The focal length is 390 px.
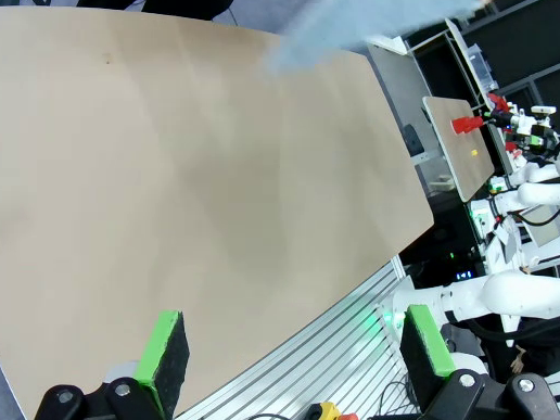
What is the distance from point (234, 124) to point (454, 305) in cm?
76.1

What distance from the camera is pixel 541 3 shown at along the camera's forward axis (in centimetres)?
293.4

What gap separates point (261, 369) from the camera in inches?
28.37

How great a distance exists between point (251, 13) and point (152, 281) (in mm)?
2338

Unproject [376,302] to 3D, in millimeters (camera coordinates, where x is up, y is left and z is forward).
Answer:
(-260, -269, 1066)

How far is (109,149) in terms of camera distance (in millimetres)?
483

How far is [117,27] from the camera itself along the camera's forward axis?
0.543m

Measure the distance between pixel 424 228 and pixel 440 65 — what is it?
3.386 metres

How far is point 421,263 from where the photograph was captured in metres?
2.648

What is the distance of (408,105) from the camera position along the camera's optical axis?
351.4cm

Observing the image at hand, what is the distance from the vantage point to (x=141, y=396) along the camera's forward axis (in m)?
0.093

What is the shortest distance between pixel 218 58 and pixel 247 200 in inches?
11.04

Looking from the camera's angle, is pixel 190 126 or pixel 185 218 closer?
pixel 185 218

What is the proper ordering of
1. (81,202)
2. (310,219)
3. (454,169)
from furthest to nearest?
(454,169) → (310,219) → (81,202)

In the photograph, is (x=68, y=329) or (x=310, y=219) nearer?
(x=68, y=329)

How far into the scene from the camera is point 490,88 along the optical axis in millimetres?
3040

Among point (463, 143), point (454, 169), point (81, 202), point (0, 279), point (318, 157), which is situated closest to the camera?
point (0, 279)

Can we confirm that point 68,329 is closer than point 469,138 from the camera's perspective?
Yes

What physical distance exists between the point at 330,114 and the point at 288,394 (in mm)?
640

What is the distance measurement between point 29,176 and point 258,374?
538 millimetres

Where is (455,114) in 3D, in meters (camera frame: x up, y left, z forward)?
(0.591, -1.076, 2.214)

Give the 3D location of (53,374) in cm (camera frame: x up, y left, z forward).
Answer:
(-17.6, 24.5, 34.9)

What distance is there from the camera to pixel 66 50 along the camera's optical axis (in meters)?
0.467
